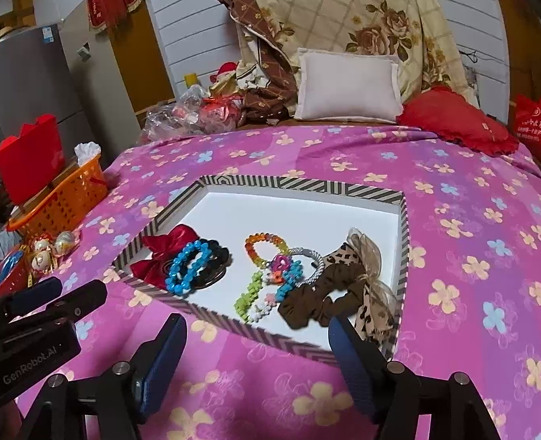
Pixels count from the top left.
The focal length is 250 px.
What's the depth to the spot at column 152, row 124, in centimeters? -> 83
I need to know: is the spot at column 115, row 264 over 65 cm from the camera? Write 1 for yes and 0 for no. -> 0
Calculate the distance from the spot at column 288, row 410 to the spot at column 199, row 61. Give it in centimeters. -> 137
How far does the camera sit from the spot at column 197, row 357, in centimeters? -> 19
